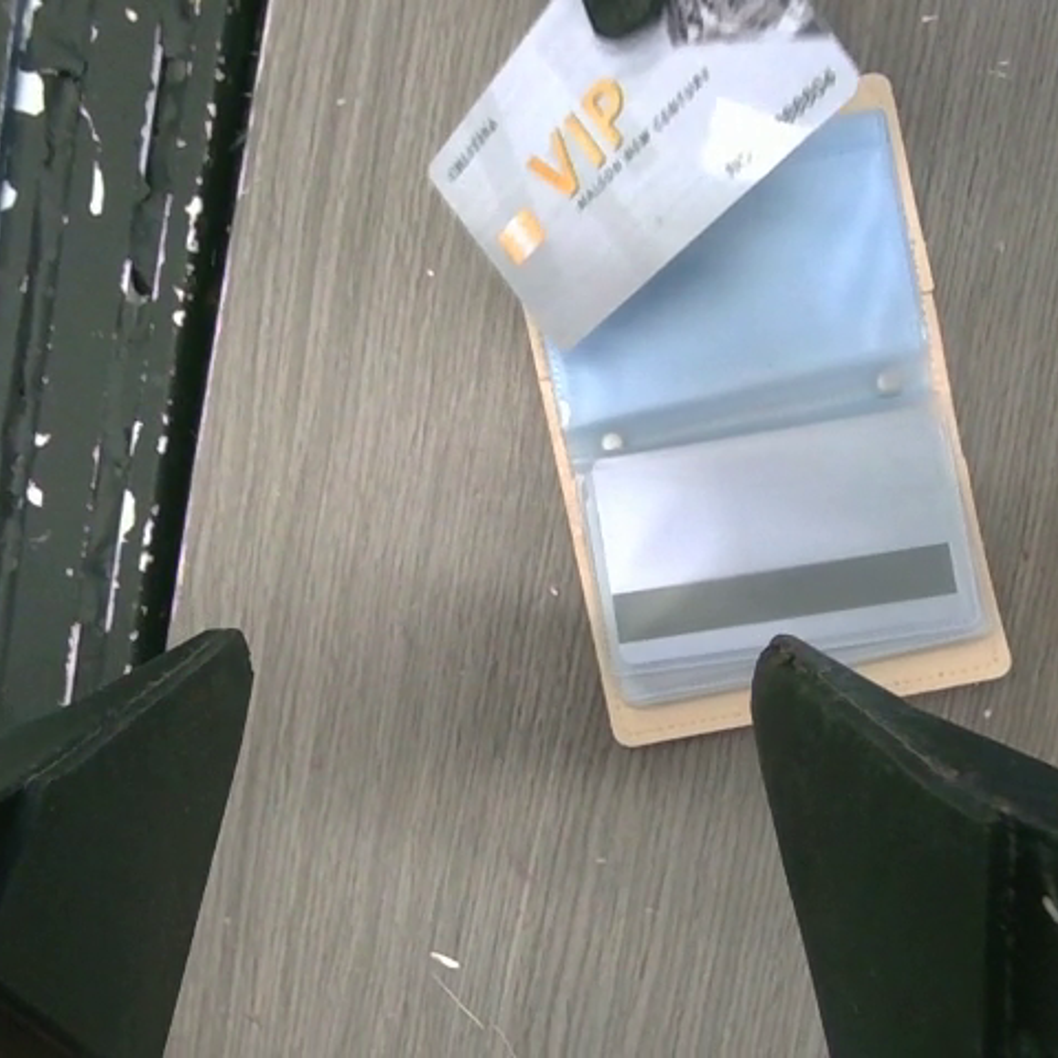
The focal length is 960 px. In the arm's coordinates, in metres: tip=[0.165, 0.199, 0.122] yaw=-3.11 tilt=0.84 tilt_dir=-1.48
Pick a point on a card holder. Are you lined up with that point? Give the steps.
Card holder: pixel (752, 408)
Where the gripper would land if lowered vertically: (526, 593)
Offset right in the picture ≈ 0.059 m
Offset up in the picture ≈ 0.049 m
Picture right, in the arm's axes = (cos(yaw), sin(yaw)) = (cos(-3.11), sin(-3.11)) = (-1.000, -0.032)
Picture up, in the arm's axes = (-sin(yaw), cos(yaw)) = (0.032, -1.000)
Move = offset right × picture right + offset up × picture up = 0.059 × (-1.000, -0.032) + 0.049 × (0.032, -1.000) = (-0.057, -0.051) m
Goal = tip + move = (0.165, 0.199) + (-0.057, -0.051) = (0.108, 0.148) m
Distance to move = √((-0.057)² + (-0.051)²) = 0.076 m
Lined up (within 0.02 m)? 0.076 ≥ 0.02, so no
